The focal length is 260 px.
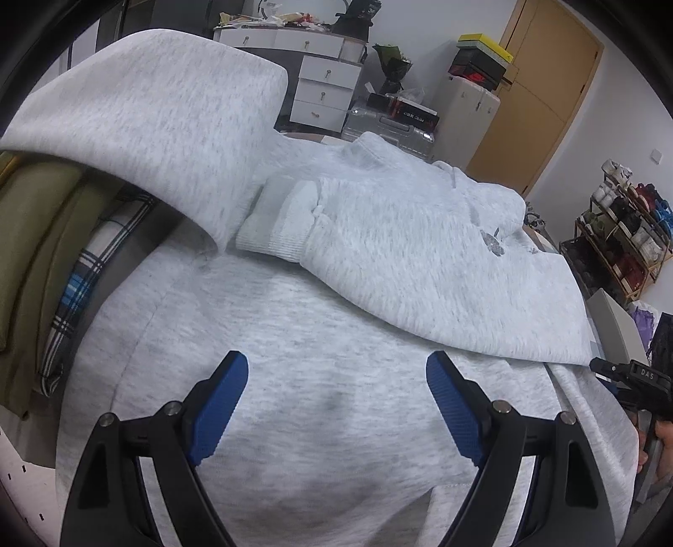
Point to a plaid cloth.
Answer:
(80, 286)

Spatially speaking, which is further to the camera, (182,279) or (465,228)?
(465,228)

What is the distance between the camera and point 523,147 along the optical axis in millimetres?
1462

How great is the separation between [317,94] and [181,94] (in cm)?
140.7

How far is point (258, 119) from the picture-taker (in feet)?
0.54

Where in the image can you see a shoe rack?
(622, 235)

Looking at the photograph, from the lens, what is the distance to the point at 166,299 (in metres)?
0.12

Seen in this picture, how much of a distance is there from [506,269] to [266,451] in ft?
0.93

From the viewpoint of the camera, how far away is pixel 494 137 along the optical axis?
1.49 m

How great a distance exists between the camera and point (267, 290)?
0.17 m

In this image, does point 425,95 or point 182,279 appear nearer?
point 182,279

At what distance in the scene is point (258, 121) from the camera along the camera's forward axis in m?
0.17

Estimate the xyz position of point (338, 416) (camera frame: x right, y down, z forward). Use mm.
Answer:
(1, 70, 128)

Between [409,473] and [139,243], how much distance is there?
0.674ft

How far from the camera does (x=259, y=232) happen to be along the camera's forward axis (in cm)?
17.7

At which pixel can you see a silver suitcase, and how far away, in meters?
(387, 126), 1.075 meters

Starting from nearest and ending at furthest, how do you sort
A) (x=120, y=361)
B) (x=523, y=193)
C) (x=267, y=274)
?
1. (x=120, y=361)
2. (x=267, y=274)
3. (x=523, y=193)

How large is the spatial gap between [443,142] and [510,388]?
1.47 m

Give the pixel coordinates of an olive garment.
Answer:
(33, 219)

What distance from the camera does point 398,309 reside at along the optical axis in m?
0.17

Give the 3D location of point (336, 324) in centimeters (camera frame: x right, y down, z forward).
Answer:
(0.0, 2.4, 16.7)

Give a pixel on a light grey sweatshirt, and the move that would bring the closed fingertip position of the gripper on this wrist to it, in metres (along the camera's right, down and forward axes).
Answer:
(378, 269), offset (0.031, -0.047, 0.054)
